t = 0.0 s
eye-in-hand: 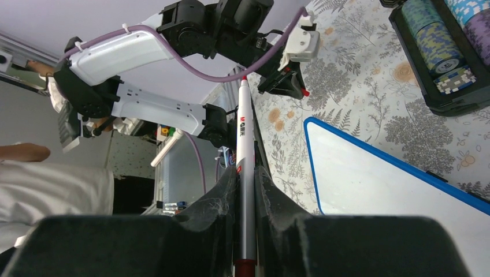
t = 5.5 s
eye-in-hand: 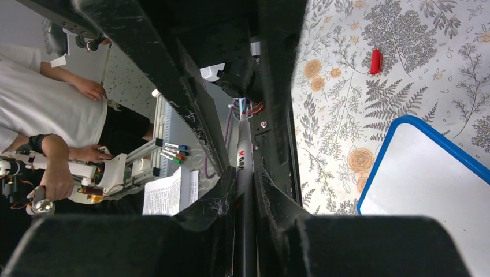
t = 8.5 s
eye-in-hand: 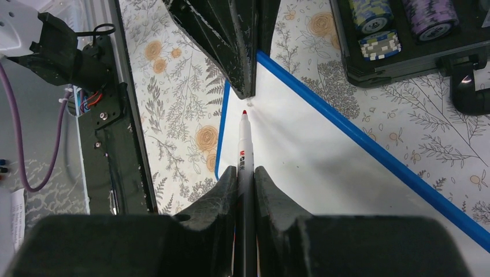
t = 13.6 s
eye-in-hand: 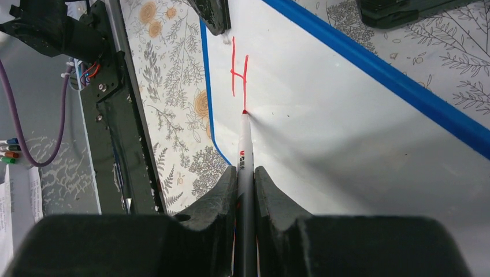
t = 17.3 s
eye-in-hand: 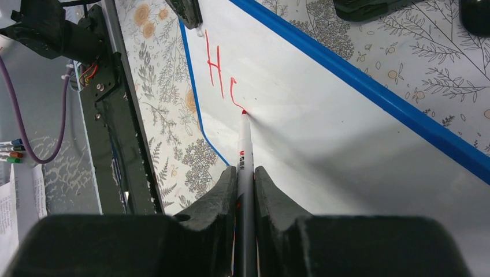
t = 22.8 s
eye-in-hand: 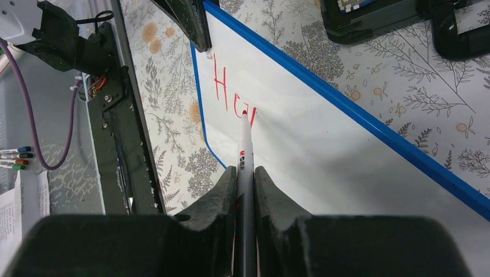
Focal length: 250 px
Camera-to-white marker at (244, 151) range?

6.1 inches

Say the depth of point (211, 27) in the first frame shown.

15.4 inches

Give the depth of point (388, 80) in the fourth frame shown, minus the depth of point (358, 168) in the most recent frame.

-2.0 inches

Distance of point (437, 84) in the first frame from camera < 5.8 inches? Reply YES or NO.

NO

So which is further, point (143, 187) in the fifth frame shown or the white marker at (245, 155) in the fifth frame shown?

Point (143, 187) in the fifth frame shown

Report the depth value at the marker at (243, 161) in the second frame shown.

5.8 inches

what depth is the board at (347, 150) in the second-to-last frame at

4.9 inches

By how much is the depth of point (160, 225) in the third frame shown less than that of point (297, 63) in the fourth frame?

3.4 inches

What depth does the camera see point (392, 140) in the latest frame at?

4.4 inches

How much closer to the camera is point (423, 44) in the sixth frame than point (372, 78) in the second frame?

5.5 inches

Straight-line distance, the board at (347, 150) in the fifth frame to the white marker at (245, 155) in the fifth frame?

2.2 inches

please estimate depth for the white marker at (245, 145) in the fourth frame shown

6.1 inches

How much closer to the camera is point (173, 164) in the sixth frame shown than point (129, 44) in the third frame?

3.3 inches

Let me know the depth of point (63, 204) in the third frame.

18.2 inches

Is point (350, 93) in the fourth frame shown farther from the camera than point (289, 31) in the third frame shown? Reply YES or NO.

NO

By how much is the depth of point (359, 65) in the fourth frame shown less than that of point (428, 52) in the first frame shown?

10.0 inches

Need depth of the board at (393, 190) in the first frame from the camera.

9.6 inches

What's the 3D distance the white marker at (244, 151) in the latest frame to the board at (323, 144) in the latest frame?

1.9 inches

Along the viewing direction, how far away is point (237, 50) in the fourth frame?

6.1 inches

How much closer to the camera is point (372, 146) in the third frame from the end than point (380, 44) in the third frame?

6.0 inches

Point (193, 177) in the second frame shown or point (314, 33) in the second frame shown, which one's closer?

Point (314, 33) in the second frame shown

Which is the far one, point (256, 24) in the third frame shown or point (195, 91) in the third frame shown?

Point (195, 91) in the third frame shown

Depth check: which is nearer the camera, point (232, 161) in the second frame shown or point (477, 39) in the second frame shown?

Point (477, 39) in the second frame shown

